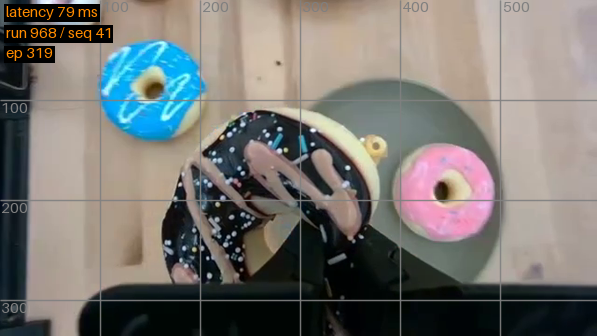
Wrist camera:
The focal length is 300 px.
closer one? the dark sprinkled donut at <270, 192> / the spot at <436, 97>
the dark sprinkled donut at <270, 192>
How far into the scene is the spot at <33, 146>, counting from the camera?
254 mm
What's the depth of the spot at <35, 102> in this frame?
258 mm
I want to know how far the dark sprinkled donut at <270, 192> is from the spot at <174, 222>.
37 mm
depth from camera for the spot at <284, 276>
61 mm
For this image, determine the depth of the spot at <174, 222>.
103 mm
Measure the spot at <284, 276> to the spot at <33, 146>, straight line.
299 mm
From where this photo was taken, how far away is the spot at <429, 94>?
275 mm
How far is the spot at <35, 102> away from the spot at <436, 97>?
354 mm
